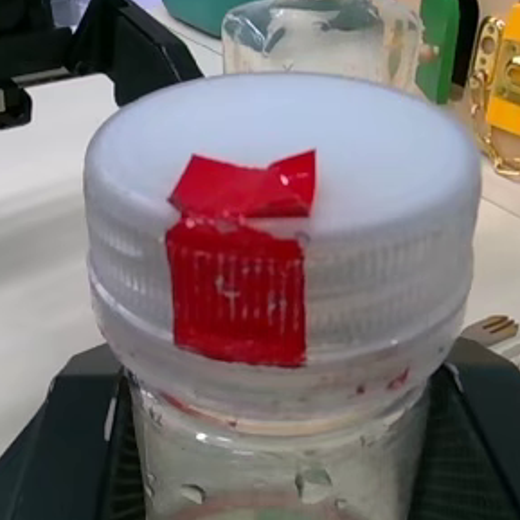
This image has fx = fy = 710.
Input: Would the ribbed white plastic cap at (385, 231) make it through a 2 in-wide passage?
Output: yes
